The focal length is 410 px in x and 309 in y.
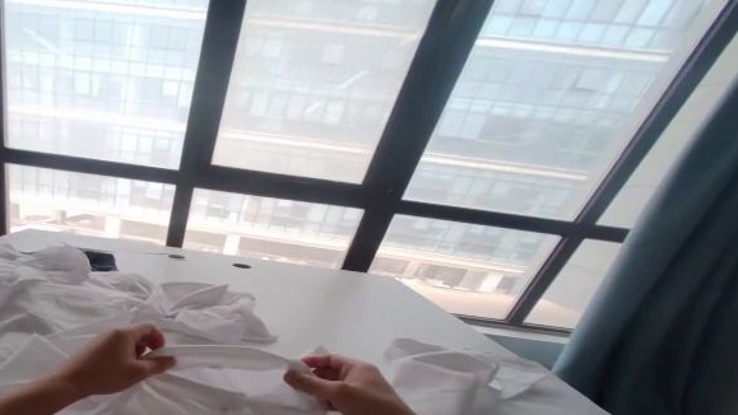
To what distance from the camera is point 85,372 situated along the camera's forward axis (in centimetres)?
24.2

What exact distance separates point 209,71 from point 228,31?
6.26 inches

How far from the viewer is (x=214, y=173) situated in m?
1.69

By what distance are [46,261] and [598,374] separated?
2.29 metres

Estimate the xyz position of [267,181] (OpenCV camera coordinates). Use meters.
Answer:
(-0.395, -0.160, 1.774)

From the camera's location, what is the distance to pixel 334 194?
5.974ft

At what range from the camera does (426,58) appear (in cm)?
193.1

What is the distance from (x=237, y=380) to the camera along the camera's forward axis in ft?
1.27

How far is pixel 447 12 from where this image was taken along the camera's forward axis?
1.97 metres

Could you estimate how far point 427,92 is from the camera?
192.5 cm

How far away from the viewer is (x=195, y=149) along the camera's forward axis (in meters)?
1.62

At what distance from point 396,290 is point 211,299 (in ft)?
2.59

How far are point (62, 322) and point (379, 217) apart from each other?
155.2 centimetres

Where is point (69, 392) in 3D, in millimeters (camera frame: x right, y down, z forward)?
(-210, 176, 223)

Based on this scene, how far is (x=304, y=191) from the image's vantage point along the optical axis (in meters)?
1.80

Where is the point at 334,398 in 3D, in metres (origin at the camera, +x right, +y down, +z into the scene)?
(-0.016, 0.213, 0.332)
